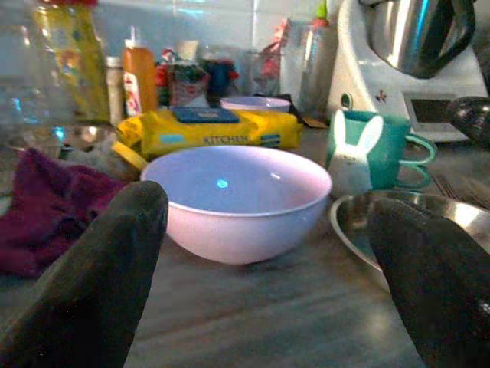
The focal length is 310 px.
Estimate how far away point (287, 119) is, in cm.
45.4
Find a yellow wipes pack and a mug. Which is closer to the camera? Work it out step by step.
Yellow wipes pack: pixel (154, 133), depth ≈ 38.2 cm
Mug: pixel (366, 141), depth ≈ 29.9 cm
Compare the depths: 29.9 < 38.2
Closer: mug
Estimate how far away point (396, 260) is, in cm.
8.3
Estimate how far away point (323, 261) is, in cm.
23.8
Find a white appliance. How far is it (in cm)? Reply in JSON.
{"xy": [366, 84], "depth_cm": 57.2}
